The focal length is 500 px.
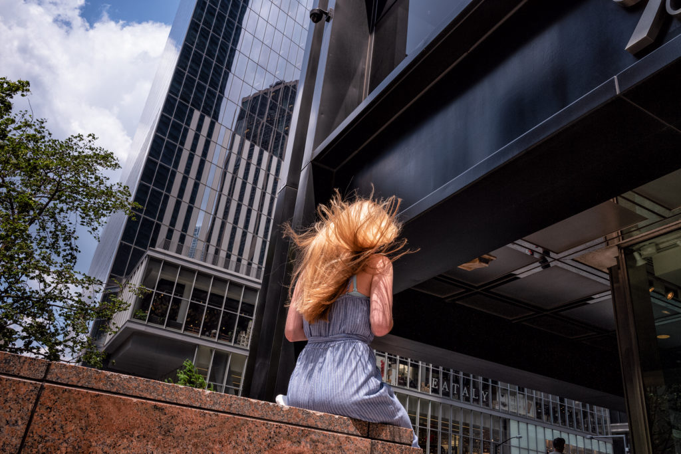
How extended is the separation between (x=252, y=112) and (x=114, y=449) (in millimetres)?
54746

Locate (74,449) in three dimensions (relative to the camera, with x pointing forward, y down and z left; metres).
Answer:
(1.74, 0.78, 0.93)

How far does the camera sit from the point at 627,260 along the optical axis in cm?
573

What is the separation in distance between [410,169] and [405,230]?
1.97 feet

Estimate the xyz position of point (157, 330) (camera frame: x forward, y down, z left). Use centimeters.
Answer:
(3356, 697, 1230)

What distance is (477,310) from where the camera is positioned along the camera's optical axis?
7.99 m

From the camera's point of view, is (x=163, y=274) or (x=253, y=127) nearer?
(x=163, y=274)

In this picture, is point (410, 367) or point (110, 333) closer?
point (110, 333)

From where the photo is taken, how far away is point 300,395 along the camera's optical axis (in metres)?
2.72

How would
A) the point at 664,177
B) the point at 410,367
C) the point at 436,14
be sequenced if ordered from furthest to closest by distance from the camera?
the point at 410,367, the point at 436,14, the point at 664,177

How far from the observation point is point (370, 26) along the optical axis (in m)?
7.34

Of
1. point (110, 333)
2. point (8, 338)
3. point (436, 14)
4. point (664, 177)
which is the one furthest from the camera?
point (110, 333)

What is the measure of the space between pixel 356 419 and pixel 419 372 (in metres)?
45.1

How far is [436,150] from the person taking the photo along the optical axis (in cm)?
443

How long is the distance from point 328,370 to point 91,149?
47.2 feet

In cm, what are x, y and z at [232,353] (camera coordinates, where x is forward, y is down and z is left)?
(3653, 924, 790)

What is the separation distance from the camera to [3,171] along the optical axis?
12406 millimetres

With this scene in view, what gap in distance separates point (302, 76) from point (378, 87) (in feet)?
7.63

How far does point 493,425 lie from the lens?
156 feet

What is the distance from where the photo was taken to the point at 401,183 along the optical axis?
4.89m

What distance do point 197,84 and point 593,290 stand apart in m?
49.2

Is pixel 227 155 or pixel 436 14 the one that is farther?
pixel 227 155

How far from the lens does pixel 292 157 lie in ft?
21.8
